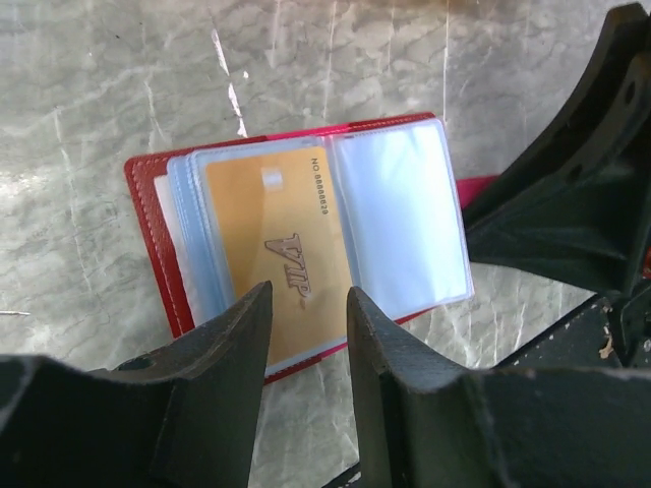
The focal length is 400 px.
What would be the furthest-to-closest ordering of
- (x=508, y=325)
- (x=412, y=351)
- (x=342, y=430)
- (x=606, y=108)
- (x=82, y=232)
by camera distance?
(x=508, y=325) > (x=342, y=430) > (x=606, y=108) > (x=82, y=232) > (x=412, y=351)

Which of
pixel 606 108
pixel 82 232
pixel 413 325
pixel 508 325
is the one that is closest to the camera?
pixel 82 232

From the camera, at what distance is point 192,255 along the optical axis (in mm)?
152

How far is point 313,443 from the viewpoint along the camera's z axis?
18.8 centimetres

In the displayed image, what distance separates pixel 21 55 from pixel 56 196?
4.8cm

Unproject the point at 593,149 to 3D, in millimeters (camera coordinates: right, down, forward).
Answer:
(98, -35, 144)

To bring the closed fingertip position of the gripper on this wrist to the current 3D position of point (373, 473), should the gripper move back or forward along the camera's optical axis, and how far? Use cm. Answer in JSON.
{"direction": "back", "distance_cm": 7.0}

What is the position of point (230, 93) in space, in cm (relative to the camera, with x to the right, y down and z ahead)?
(-4.0, -6.5, 16.8)

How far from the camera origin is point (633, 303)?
318mm

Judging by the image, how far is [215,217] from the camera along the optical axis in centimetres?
15.3

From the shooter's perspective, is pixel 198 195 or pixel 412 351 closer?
pixel 412 351

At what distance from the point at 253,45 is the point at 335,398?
16.7 cm

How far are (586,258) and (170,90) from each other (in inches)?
7.73

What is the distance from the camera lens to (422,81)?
0.725 feet

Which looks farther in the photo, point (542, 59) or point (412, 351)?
point (542, 59)

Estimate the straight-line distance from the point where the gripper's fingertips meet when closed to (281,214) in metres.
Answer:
0.04

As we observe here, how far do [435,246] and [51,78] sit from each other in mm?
176

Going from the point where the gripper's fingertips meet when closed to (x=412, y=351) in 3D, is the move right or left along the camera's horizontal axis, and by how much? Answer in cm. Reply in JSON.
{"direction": "right", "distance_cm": 2.5}

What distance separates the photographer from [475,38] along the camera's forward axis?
0.24 metres

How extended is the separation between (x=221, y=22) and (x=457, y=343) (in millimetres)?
206

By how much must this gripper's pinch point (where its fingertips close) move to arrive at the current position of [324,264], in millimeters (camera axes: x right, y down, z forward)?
(6, -10, 27)

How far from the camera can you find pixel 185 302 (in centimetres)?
15.5

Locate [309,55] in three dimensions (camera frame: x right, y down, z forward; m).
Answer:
(-0.007, -0.090, 0.186)

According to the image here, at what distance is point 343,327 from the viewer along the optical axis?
183 mm

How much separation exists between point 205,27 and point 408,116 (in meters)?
0.11

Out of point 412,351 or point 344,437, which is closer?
point 412,351

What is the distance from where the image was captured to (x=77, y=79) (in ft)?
0.46
